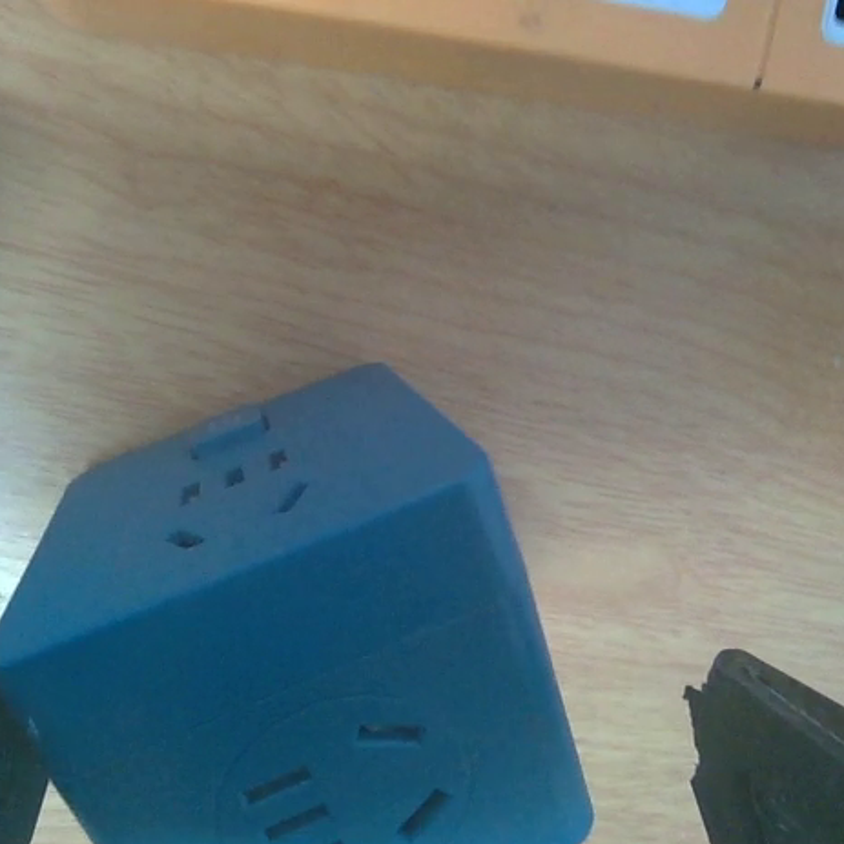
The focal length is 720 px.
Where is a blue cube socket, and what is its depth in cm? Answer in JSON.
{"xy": [285, 638], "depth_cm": 7.5}
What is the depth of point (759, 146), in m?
0.137
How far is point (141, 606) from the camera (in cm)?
7.3
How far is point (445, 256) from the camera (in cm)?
12.9
